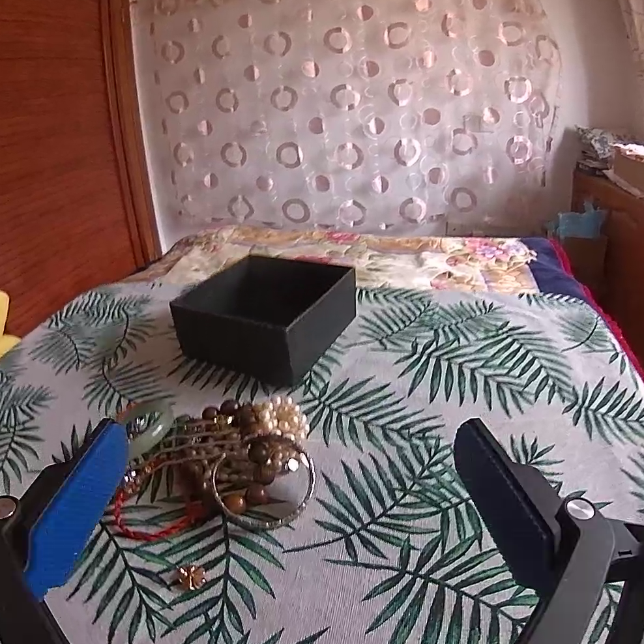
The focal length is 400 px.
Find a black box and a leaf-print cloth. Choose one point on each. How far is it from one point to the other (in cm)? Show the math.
Black box: at (259, 300), depth ≈ 44.2 cm
Leaf-print cloth: at (385, 606), depth ≈ 15.5 cm
Offset across the image ≈ 17.8 cm
Depth offset = 44.2 - 15.5 = 28.7 cm
Distance = sqrt(offset across the image^2 + depth offset^2) = sqrt(17.8^2 + 28.7^2) = 33.8 cm
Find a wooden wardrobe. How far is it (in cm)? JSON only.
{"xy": [12, 150], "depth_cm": 82.7}
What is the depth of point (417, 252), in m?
1.333
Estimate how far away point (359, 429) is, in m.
0.270
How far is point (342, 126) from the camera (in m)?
1.948
